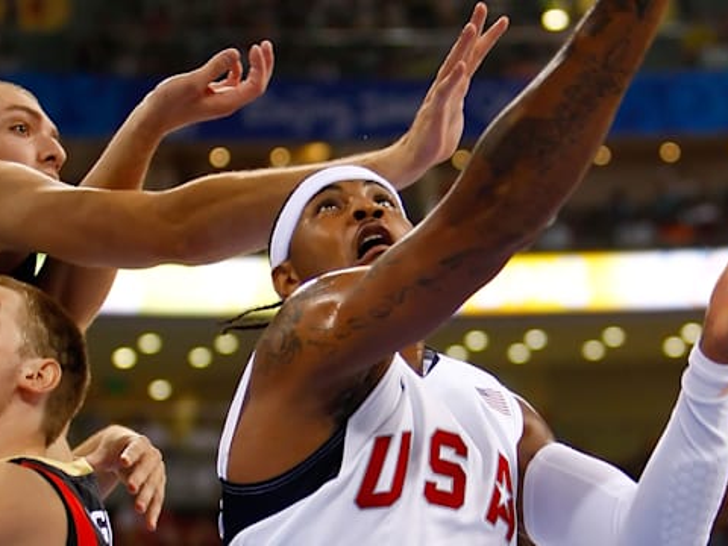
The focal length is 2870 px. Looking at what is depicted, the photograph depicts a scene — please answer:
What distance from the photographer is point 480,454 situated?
6.28 metres

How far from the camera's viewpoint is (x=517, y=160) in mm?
4944

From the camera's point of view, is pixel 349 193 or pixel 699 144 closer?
pixel 349 193

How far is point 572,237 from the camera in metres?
44.6

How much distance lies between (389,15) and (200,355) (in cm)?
675

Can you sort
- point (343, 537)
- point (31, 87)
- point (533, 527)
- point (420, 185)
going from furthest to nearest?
1. point (420, 185)
2. point (31, 87)
3. point (533, 527)
4. point (343, 537)

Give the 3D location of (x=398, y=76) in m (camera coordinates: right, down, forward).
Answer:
(0.54, -3.11, 45.40)

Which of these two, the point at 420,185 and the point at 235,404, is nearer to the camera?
the point at 235,404

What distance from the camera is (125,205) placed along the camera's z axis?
269 inches

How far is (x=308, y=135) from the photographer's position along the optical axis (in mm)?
44973

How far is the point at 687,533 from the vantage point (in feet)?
20.0

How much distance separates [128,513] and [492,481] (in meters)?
33.0

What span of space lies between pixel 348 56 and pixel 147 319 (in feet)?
20.3

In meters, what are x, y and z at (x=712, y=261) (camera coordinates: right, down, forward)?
(5.29, -0.17, 43.57)

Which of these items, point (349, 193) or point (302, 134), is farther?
point (302, 134)

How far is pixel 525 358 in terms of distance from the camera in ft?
170

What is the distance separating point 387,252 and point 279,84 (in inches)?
1553

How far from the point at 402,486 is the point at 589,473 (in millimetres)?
916

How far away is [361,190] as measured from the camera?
278 inches

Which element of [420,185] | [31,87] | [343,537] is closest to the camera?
[343,537]

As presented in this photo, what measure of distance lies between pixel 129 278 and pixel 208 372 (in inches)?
457

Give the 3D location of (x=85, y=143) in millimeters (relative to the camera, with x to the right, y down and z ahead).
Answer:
(-4494, -2094, 46366)

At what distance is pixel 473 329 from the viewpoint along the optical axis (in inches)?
1789
